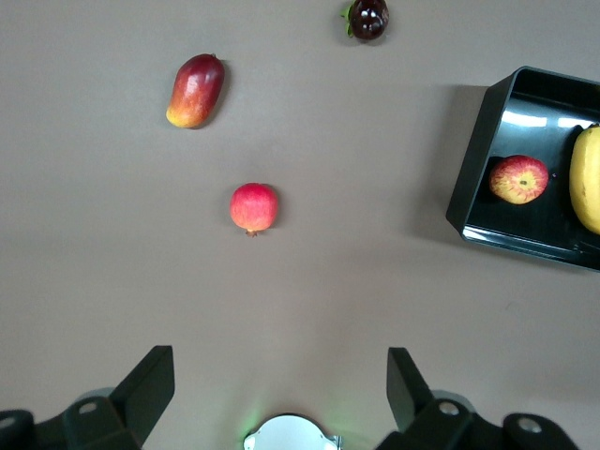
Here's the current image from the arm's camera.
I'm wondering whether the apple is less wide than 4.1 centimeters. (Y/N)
N
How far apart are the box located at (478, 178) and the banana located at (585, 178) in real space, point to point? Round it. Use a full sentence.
The distance of the box from the banana is about 19 centimeters.
